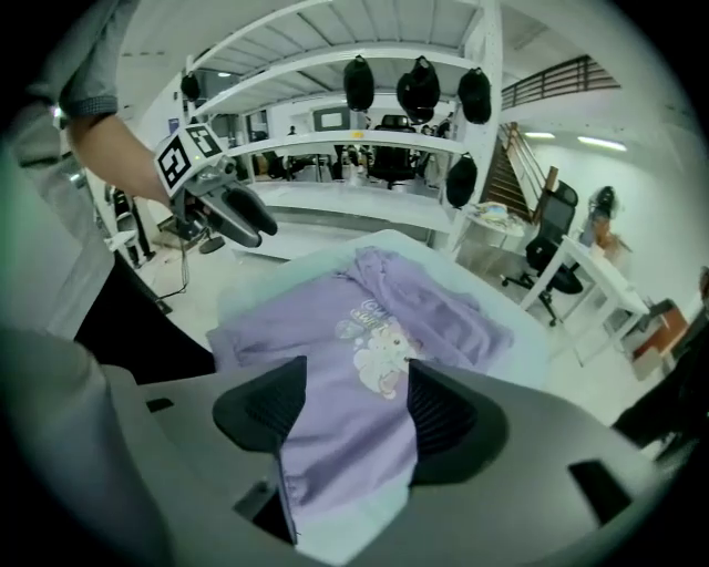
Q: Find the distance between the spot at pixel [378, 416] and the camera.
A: 193 mm.
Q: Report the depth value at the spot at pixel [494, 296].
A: 372 mm.
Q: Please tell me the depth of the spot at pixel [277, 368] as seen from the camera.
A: 73 mm.
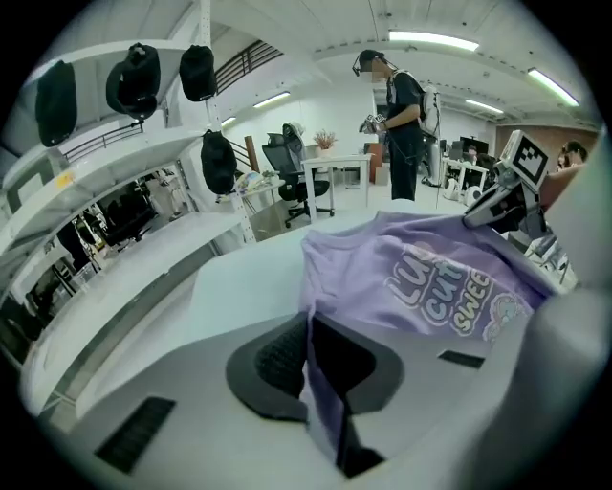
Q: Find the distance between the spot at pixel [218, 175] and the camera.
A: 476 mm.
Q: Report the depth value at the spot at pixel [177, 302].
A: 749 mm.
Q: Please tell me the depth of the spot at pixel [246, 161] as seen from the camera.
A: 3583 mm.
